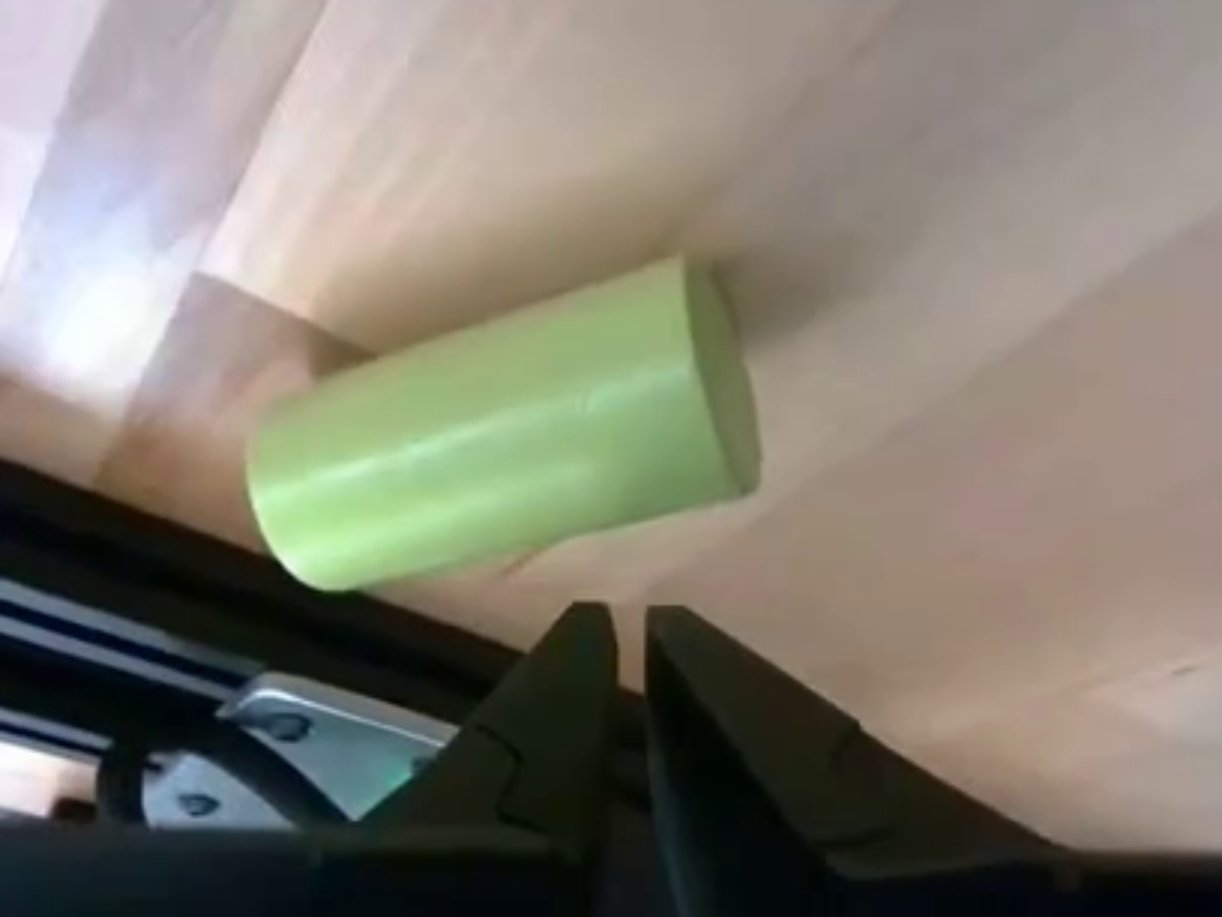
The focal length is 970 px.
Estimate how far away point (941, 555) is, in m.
0.16
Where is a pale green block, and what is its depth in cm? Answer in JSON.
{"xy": [555, 427], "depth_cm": 10.7}
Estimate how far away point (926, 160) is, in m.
0.11
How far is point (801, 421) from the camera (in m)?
0.14
